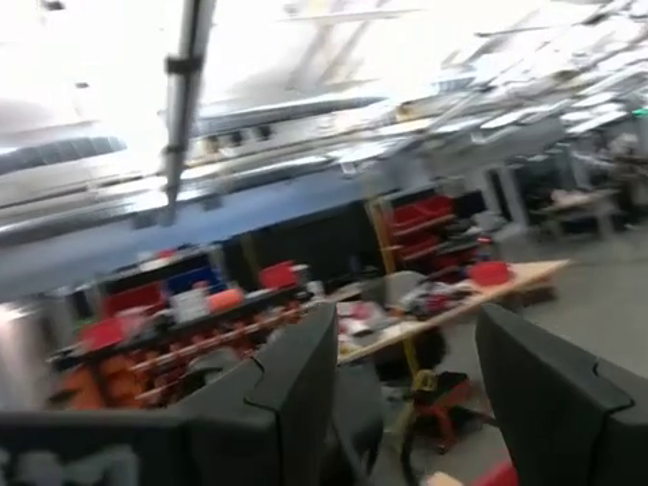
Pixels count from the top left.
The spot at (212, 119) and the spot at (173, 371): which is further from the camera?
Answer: The spot at (212, 119)
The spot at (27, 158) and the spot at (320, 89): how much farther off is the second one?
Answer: 2.8 feet
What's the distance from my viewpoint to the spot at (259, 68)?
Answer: 12.6 feet
